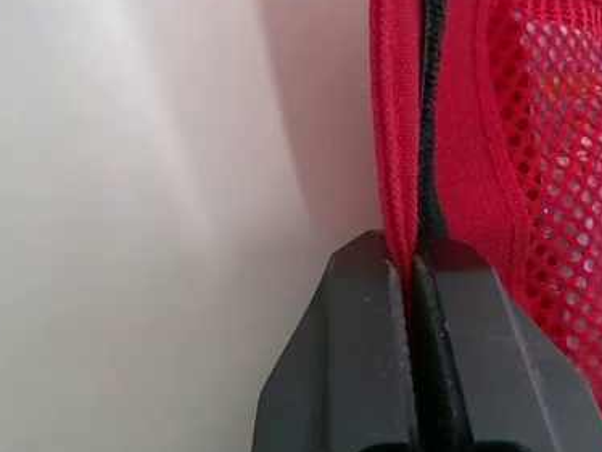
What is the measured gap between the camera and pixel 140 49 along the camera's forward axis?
0.297ft

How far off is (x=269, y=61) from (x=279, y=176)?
0.02m

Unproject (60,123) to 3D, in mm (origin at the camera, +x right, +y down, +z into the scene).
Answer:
(-31, -13, 83)

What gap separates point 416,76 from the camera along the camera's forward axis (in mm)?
80

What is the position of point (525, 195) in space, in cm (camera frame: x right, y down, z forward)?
(4.0, -0.5, 11.2)

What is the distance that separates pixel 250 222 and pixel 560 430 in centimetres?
5.1

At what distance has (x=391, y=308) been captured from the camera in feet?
0.23

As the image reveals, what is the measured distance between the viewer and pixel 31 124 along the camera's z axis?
8.1cm

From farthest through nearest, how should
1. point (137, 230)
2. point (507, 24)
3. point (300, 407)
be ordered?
1. point (507, 24)
2. point (137, 230)
3. point (300, 407)

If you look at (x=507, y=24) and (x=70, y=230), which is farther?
(x=507, y=24)

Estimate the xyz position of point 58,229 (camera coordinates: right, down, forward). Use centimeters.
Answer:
(-3.0, 0.0, 8.1)

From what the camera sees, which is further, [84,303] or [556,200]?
[556,200]

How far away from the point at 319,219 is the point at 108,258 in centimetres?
3.3

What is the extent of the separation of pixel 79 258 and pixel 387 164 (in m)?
0.04

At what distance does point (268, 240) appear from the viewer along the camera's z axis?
0.10 metres

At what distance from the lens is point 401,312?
7.2 centimetres

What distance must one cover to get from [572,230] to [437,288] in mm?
56

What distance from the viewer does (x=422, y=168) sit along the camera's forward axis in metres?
0.08

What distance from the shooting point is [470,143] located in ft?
0.36

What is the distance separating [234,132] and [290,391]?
4.4 centimetres

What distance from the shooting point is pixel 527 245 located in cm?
11.0

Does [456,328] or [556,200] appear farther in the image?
[556,200]

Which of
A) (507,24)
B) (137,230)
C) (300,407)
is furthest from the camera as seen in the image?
(507,24)
